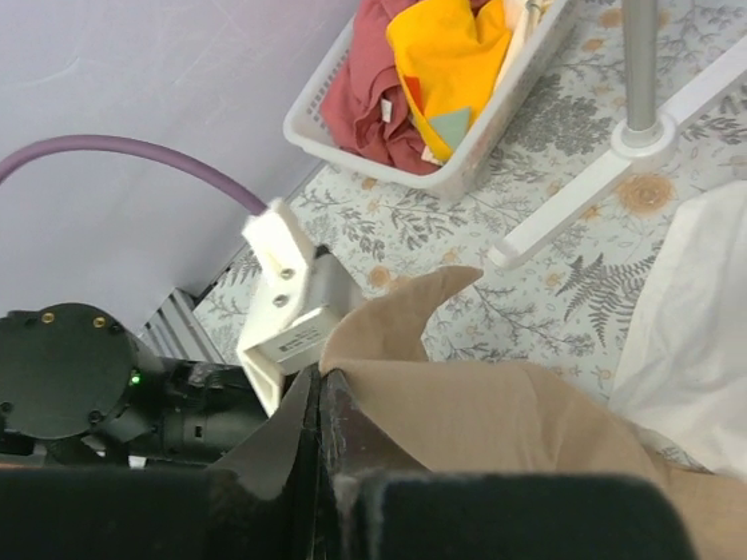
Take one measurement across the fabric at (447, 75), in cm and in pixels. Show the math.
Physical size ≈ 11.1 cm
Opposite edges: (403, 88), (503, 59)
Size in the image = √((503 - 403)² + (88 - 59)²) = 104 px
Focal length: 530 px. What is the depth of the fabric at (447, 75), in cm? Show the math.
Depth = focal length × physical size / size in the image = 530 × 11.1 / 104 = 56.6 cm
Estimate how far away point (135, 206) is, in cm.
70.5
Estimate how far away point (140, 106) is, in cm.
62.8
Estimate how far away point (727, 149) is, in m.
0.490
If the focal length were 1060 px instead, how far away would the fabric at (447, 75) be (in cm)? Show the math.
Depth = focal length × physical size / size in the image = 1060 × 11.1 / 104 = 113.1 cm
